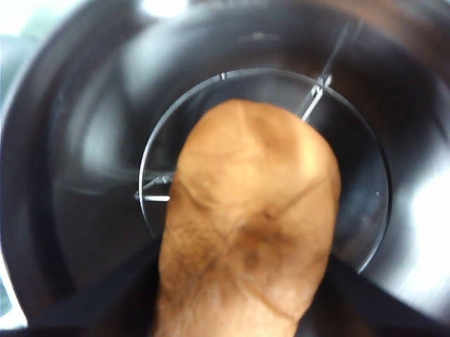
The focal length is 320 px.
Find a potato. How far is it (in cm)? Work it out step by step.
Position in the image: (250, 224)
Edges: (166, 213), (332, 239)
Size in the image = √((332 - 166)² + (239 - 213)²) = 168 px
True size ≈ 4.8 cm
Distance from the camera = focal length × true size / size in the image = 320 × 4.8 / 168 = 9.1 cm
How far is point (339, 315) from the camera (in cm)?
8.8
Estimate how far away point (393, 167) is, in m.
0.160
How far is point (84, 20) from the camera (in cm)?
12.7
